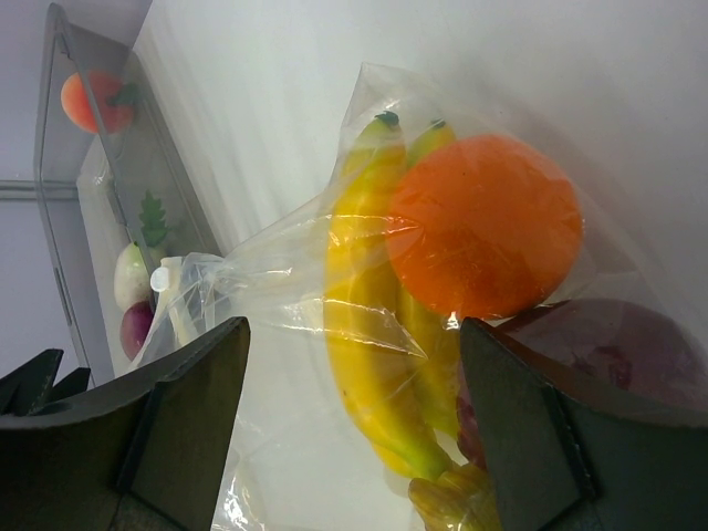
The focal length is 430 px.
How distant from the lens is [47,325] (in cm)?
76.2

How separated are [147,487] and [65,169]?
825 millimetres

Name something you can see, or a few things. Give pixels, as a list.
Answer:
- zip-top bag (290, 291)

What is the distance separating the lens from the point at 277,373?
1.283ft

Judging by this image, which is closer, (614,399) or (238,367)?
(614,399)

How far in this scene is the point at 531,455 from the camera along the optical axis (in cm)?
9.0

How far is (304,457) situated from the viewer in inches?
14.76

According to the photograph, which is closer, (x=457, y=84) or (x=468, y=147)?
(x=468, y=147)

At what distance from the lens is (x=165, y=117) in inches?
19.89

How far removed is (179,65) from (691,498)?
0.54 meters

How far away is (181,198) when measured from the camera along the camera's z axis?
19.02 inches

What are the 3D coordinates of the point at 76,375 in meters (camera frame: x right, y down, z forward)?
(-0.295, 0.110, 0.449)

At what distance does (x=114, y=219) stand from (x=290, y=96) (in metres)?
0.45

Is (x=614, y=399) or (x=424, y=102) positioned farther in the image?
(x=424, y=102)

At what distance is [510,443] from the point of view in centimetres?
10.2

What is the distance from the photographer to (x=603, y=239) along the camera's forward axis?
0.19 metres

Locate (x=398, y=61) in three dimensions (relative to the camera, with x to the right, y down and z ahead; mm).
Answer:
(24, -126, 260)
